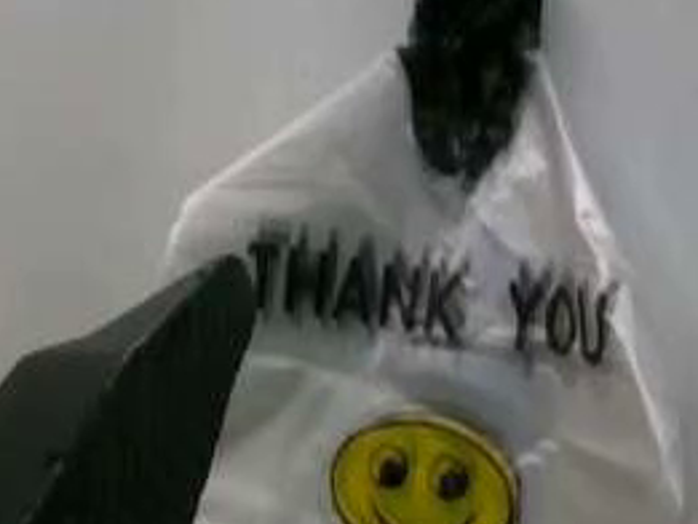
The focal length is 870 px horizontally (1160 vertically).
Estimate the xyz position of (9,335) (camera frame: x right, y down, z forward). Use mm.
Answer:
(-248, 42, 709)

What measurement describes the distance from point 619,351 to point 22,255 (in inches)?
18.62

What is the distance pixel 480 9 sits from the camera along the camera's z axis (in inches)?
19.56

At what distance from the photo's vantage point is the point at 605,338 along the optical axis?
426mm

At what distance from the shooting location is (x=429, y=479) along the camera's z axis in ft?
1.65

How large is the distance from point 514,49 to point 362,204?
4.51 inches

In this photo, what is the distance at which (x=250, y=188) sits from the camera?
0.54m

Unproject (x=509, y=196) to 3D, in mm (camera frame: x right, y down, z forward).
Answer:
(94, -29, 498)

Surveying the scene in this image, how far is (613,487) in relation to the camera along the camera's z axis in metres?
0.42

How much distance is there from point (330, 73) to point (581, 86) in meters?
0.17

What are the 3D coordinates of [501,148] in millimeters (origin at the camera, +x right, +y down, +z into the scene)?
(90, -50, 502)

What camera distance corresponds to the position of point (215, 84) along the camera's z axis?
0.63 meters

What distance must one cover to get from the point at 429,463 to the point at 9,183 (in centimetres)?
39.1

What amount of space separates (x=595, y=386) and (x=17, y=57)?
1.634ft

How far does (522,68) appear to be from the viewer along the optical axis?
1.631ft

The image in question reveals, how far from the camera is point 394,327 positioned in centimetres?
52.3

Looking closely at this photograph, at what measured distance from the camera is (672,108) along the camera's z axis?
0.48m

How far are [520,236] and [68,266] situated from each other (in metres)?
0.36
